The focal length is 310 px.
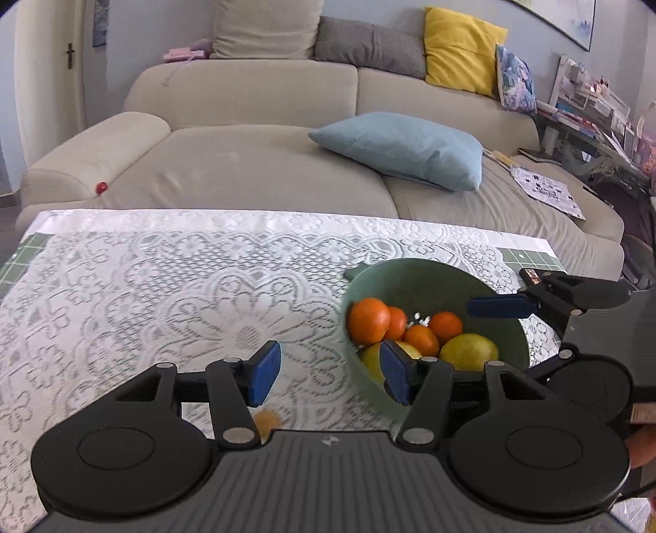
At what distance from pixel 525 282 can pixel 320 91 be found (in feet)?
3.325

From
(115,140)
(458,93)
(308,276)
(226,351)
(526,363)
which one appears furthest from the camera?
(458,93)

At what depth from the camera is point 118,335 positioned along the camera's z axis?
0.981ft

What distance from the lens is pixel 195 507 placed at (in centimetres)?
3.8

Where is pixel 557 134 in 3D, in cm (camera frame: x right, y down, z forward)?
(122.9, -75.2, 118.0)

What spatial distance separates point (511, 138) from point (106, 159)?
5.440 ft

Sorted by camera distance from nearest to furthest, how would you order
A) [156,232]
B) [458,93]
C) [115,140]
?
[156,232], [115,140], [458,93]

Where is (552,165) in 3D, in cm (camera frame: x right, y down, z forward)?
(105.2, -51.2, 109.1)

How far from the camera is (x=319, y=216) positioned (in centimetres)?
55.2

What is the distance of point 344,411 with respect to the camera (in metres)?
0.279

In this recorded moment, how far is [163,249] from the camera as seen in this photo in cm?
43.1

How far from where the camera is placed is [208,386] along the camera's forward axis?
83 millimetres

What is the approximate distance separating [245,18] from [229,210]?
0.992 metres

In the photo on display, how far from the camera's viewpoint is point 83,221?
46.3 centimetres

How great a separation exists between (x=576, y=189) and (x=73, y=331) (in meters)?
1.546

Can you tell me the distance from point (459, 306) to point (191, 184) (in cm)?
58.0

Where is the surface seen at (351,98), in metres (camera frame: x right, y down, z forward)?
(0.088, -0.701, 1.080)

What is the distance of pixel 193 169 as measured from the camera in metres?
0.650

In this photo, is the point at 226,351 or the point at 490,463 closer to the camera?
the point at 490,463

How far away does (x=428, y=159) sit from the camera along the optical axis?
675mm

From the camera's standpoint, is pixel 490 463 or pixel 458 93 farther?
pixel 458 93

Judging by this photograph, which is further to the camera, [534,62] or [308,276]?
[534,62]

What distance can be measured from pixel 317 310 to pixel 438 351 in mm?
155
